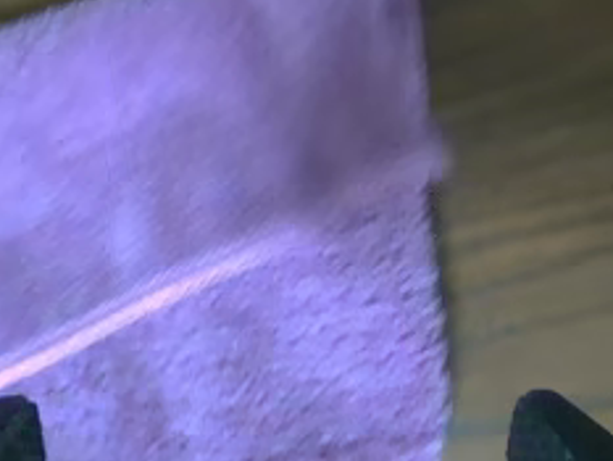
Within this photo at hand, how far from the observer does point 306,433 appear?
181mm

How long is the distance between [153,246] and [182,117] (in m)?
0.03

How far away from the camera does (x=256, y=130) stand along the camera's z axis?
7.16 inches

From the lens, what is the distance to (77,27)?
18.7cm

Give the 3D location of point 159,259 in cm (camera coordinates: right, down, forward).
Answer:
(-3.2, 0.6, 18.5)

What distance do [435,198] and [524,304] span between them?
0.089 feet

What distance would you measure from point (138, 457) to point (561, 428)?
12.3 cm

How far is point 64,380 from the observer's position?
0.19 metres

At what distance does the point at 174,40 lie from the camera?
7.22 inches

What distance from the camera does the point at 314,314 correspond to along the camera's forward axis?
180 mm

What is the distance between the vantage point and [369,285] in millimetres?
178

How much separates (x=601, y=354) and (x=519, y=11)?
0.07 metres

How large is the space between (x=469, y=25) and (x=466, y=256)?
4.8 centimetres

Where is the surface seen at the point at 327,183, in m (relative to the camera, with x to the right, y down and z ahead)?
(0.004, -0.010, 0.180)

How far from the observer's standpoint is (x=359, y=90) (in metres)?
0.18

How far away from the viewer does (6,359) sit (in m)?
0.19

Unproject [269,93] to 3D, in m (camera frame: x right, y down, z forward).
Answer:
(-0.008, -0.030, 0.181)
